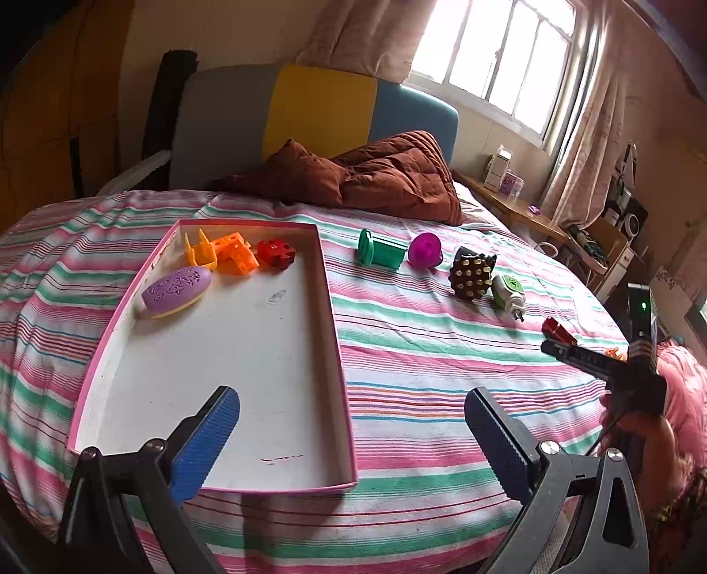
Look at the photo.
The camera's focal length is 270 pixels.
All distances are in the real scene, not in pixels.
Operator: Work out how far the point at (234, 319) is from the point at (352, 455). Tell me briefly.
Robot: Close to 15.9 centimeters.
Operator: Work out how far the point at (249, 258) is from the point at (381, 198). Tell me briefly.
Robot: Close to 31.1 centimeters.
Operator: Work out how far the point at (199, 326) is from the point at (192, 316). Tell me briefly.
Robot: Close to 1.6 centimeters.
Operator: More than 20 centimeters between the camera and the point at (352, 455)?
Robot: no
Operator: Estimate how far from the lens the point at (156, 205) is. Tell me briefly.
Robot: I'd estimate 37.3 centimeters.
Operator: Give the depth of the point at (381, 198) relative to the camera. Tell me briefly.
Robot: I'd estimate 48.3 centimeters.
